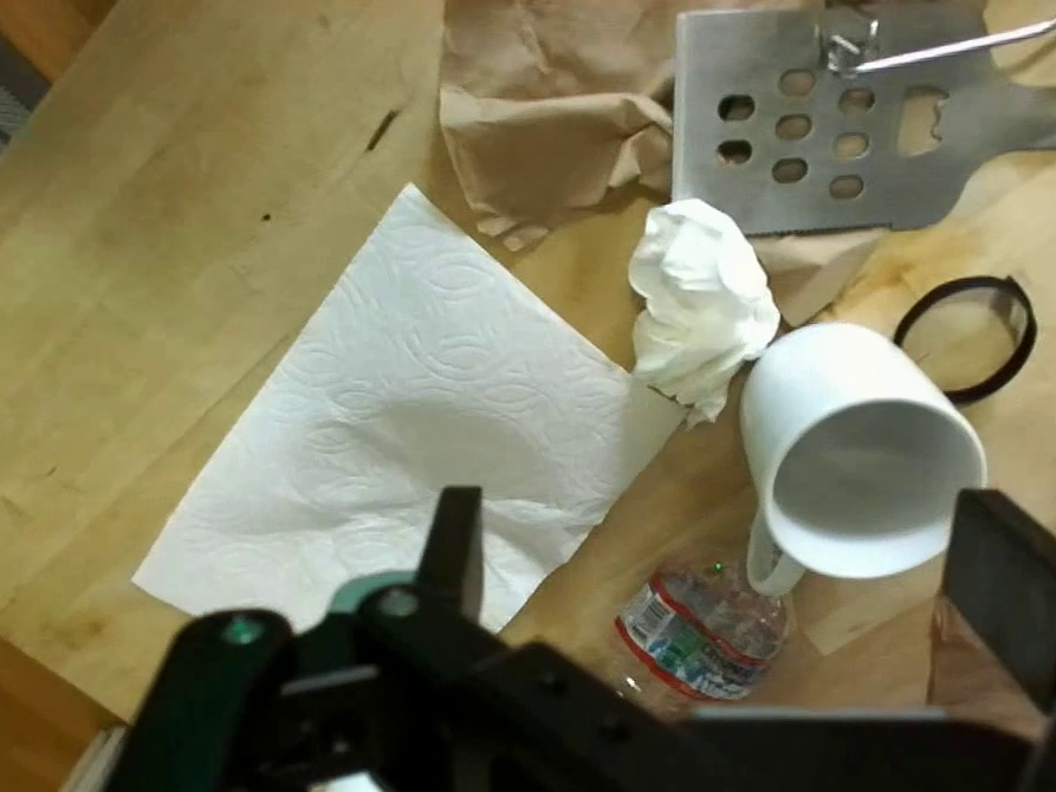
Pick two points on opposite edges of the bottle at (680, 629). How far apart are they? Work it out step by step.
Actual size ≈ 7.2 cm
Endpoints: (636, 595), (753, 685)
Apparent size = √((753 - 636)² + (685 - 595)²) = 148 px
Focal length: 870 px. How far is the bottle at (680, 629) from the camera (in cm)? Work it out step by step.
Distance = focal length × actual size / apparent size = 870 × 7.2 / 148 = 42.3 cm
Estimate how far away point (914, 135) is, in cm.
35.3
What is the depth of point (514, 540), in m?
0.449
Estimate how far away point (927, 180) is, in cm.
36.1
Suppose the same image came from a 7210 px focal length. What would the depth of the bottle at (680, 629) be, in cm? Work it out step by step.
Distance = focal length × actual size / apparent size = 7210 × 7.2 / 148 = 350.8 cm
